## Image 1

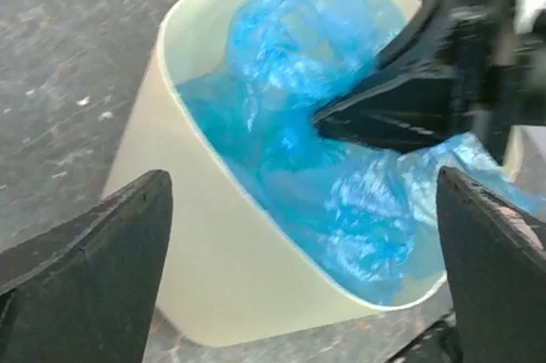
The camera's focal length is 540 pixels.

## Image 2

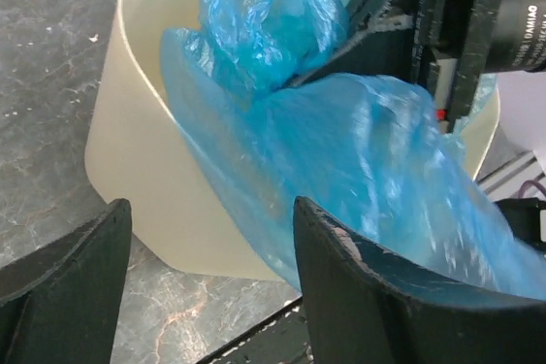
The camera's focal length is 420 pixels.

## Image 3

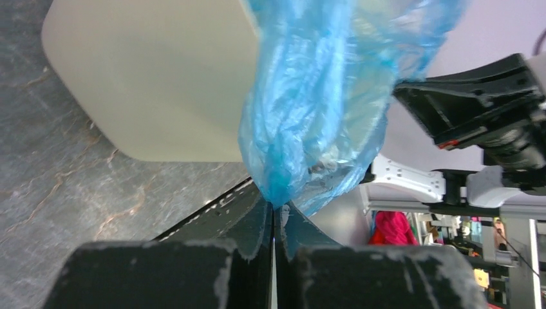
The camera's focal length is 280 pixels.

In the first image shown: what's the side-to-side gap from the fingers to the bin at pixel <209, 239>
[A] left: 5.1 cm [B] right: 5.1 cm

A

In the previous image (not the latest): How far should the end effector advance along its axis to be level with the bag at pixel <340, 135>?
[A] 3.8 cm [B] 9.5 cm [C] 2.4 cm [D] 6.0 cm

A

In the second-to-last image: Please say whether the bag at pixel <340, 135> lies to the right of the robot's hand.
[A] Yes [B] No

A

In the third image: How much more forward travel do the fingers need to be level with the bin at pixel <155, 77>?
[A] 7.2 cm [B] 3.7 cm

A

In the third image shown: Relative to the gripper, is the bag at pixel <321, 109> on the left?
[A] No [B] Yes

A

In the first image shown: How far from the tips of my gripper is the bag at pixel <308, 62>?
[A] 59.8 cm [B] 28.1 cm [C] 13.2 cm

C

